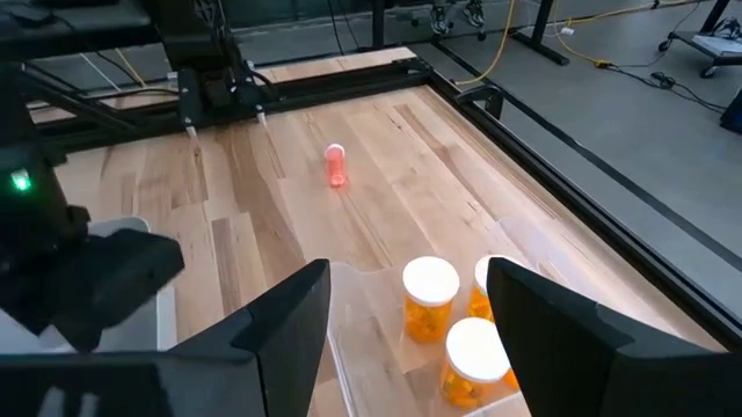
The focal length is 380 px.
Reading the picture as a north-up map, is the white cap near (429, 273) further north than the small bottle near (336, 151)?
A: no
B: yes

A

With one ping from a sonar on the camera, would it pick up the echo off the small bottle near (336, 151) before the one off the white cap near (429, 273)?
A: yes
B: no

B

